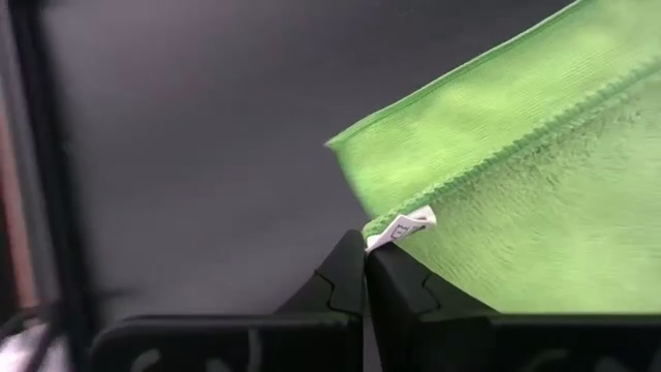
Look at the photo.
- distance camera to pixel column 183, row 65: 8.6 in
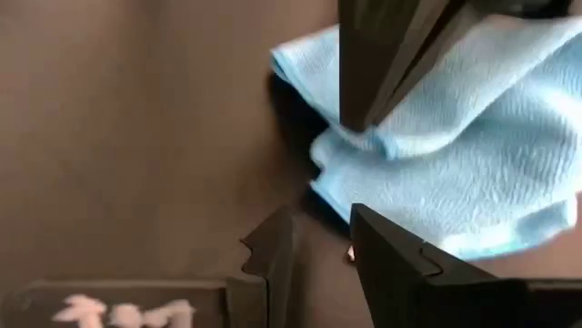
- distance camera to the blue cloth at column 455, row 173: 5.8 in
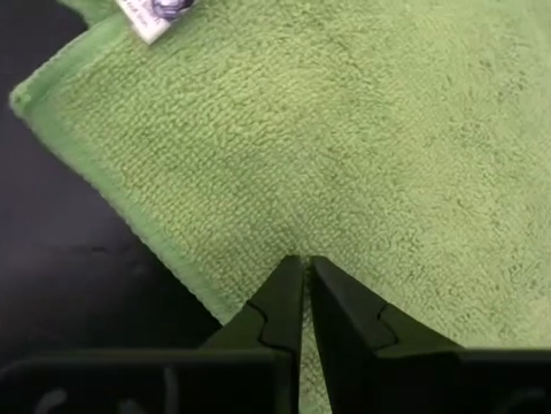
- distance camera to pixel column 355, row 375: 2.6 in
